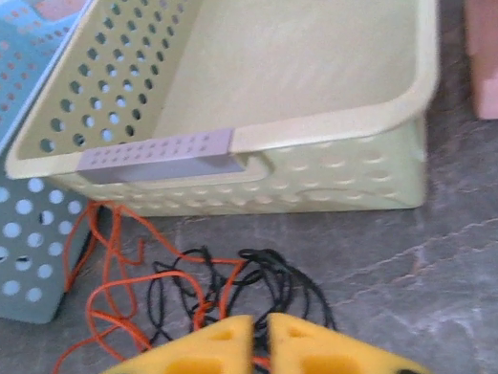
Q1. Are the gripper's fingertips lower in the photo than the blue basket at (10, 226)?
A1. Yes.

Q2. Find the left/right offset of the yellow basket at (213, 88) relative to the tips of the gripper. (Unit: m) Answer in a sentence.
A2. The arm's lateral step to align the jaws with the yellow basket at (213, 88) is 0.035 m to the left.

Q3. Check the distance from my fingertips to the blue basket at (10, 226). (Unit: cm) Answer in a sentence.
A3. The distance separating the blue basket at (10, 226) from the fingertips is 18.5 cm.

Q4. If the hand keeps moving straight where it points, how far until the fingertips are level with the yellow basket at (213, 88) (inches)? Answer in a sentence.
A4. The forward offset of the yellow basket at (213, 88) from the gripper's fingertips along the gripper's pointing direction is 8.6 in.

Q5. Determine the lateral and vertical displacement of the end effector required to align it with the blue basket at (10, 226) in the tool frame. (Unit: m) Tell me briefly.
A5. It's 0.142 m to the left and 0.038 m down.

